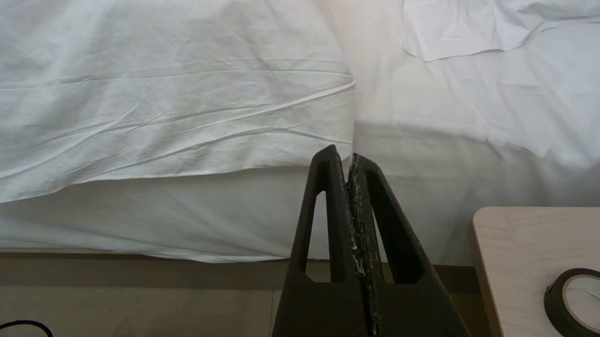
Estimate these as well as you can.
Which lies at a shorter distance from the camera: pixel 500,274 or pixel 226,285?
pixel 500,274

Which lies at a shorter distance from the camera: pixel 342,137 or pixel 427,15?
pixel 342,137

Determine whether pixel 431,105 is located at a distance greater than 100 millimeters from the camera.
yes

depth of pixel 151,153
roughly 362 millimeters

What's the depth of pixel 519,0 in this frame?
roughly 373 millimeters

How far do you reckon pixel 431,105 is from pixel 427,15?
roughly 117 millimeters

